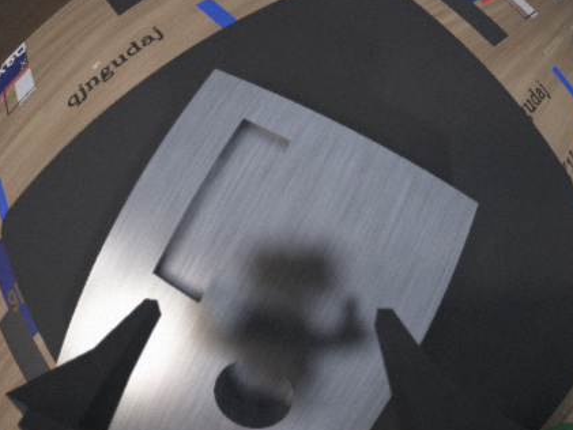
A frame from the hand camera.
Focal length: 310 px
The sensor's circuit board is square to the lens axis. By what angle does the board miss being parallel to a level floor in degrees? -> 11°.
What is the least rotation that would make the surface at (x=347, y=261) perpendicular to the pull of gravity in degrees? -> 0°.
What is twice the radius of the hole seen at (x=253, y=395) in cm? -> 3 cm.
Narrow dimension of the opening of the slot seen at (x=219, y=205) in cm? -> 2 cm.
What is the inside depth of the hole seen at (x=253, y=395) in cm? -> 2 cm.
